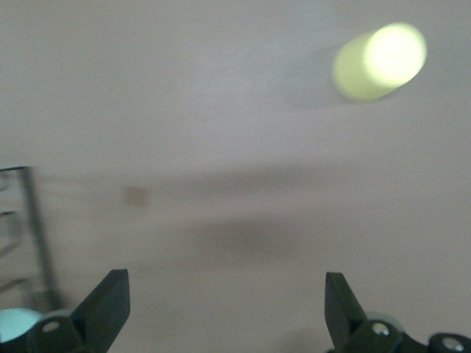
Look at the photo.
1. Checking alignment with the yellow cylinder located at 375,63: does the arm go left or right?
right
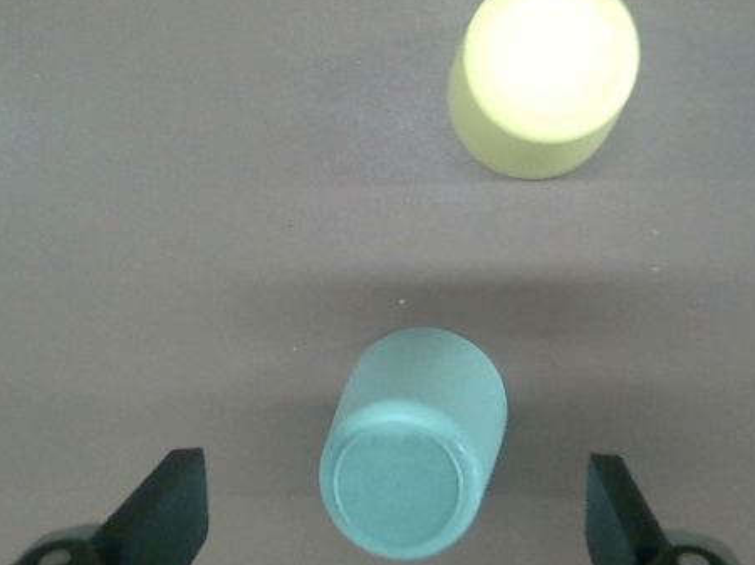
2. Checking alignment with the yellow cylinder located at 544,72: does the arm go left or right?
right
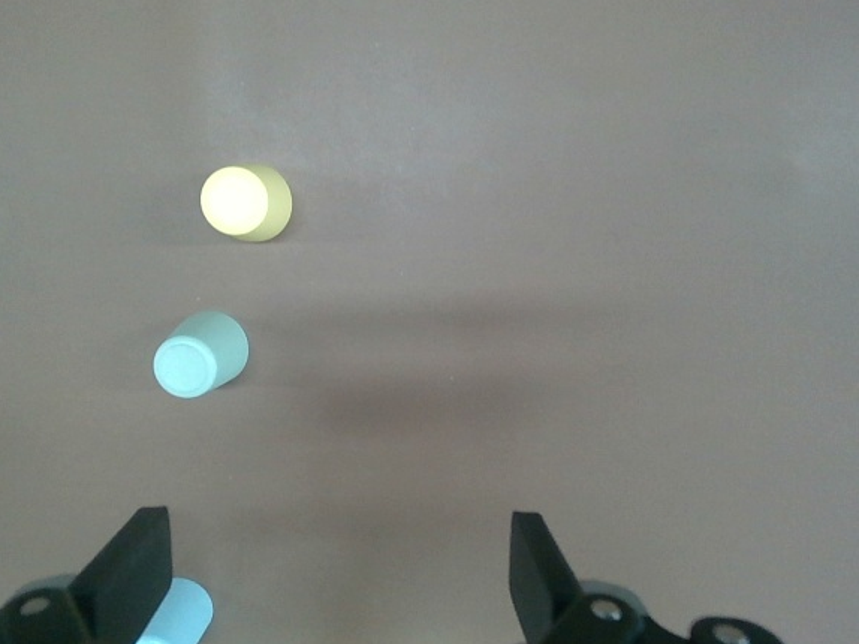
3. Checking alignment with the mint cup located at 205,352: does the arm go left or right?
left
